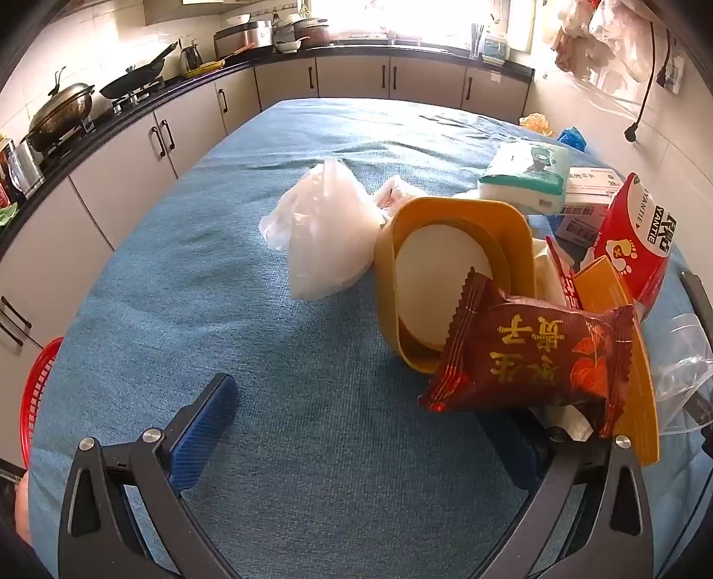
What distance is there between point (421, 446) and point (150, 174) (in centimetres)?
105.2

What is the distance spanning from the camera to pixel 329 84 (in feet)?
3.549

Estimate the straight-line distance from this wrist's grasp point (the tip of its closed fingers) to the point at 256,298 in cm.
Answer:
6.2

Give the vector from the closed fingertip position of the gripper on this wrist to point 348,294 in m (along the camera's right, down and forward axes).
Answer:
(-0.003, -0.036, 0.008)

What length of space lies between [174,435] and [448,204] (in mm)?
122

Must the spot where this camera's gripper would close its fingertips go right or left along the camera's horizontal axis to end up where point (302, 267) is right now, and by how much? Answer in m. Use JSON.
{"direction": "left", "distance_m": 0.018}

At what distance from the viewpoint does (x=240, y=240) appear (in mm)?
163

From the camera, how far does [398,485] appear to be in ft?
0.282

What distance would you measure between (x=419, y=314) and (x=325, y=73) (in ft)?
4.816

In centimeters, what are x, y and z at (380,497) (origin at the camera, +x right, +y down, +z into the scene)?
(1.0, 7.6, 8.3)

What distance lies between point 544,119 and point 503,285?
0.956 meters

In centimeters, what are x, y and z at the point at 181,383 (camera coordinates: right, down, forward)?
(-8.3, 4.2, 10.7)

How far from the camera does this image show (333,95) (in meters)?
1.127

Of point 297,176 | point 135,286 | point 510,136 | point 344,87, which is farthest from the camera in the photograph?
point 344,87

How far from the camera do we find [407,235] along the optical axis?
0.104m

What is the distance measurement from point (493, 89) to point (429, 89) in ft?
1.056

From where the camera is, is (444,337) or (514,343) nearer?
(514,343)

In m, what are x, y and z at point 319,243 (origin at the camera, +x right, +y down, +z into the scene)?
(-0.012, -0.018, 0.092)

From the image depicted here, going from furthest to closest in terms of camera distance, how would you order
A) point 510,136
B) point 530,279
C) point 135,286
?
point 510,136 > point 135,286 > point 530,279

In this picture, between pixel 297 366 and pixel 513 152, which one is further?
pixel 513 152

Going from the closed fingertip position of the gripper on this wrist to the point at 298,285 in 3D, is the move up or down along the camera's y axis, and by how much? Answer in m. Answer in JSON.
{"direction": "up", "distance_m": 0.039}

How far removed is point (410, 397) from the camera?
0.107 meters

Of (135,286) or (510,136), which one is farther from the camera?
(510,136)

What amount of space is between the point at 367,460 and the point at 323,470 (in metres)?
0.017

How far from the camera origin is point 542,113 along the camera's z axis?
77.8cm

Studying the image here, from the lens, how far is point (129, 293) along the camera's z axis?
0.137 m

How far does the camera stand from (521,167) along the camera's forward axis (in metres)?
0.131
